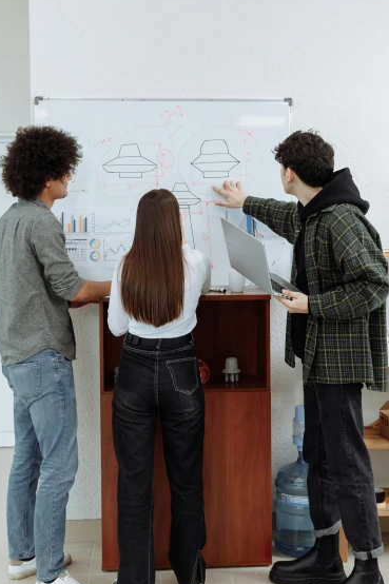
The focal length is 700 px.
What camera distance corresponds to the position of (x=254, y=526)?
8.81ft

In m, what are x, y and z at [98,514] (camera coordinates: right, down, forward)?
(-0.40, 0.93, 3.01)

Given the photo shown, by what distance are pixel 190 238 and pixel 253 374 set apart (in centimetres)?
61

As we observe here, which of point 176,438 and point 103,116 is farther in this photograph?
point 103,116

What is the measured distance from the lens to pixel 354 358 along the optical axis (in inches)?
89.1

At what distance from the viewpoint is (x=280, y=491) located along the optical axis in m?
2.90

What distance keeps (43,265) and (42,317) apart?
0.18 meters

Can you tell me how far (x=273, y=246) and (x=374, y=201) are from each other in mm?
483

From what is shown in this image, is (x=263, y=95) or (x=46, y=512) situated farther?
(x=263, y=95)

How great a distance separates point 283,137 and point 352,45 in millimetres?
499

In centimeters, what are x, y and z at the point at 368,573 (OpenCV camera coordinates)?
(58, 93, 236)

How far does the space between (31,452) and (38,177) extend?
1.00 m

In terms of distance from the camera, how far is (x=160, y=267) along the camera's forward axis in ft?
7.25

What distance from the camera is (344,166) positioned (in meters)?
2.93

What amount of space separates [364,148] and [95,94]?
3.77 ft

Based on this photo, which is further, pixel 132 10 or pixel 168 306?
pixel 132 10

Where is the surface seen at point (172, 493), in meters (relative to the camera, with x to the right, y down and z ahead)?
(-0.07, 0.69, 2.44)

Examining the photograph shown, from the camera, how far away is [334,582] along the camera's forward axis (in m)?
2.55

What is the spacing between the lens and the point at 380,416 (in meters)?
2.88

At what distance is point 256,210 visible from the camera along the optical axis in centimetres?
270

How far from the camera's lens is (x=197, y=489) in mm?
2422
